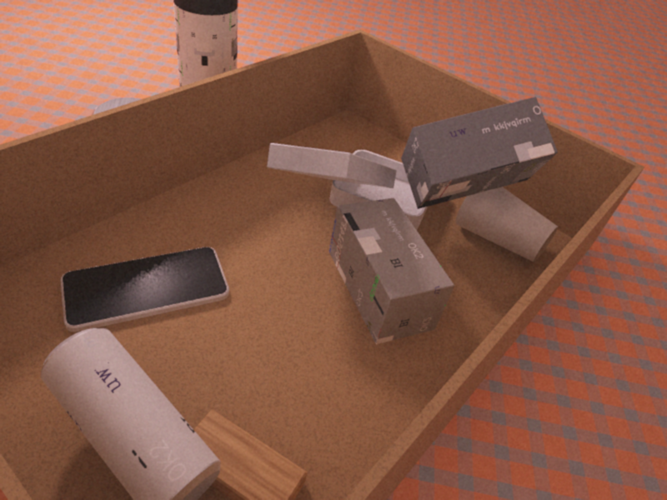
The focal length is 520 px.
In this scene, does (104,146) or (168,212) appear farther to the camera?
(168,212)

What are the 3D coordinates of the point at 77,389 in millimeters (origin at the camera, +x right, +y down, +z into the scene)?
(-166, 91, 339)

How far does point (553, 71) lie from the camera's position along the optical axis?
101.5cm

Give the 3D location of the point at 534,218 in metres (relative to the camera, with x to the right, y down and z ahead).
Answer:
(0.217, -0.034, 0.563)

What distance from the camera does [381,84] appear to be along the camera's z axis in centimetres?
72.8

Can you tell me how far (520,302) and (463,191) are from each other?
19.5 centimetres

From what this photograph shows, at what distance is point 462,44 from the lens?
1.047 m

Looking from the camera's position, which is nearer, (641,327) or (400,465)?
(400,465)

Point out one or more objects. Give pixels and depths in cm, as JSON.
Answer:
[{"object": "box", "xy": [388, 269], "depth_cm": 46.5}, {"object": "cup", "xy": [506, 222], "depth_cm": 56.7}, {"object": "phone", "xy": [141, 287], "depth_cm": 48.5}]

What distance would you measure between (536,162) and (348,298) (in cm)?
23.2

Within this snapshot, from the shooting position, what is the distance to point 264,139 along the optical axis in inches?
26.83

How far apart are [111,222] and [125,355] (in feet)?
0.759

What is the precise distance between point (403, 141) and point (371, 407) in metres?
0.429

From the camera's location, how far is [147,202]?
582 mm

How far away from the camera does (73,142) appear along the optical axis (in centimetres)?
47.5

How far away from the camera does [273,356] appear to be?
461 millimetres

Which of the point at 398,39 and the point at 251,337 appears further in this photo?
the point at 398,39

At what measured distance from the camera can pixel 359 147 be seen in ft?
2.362
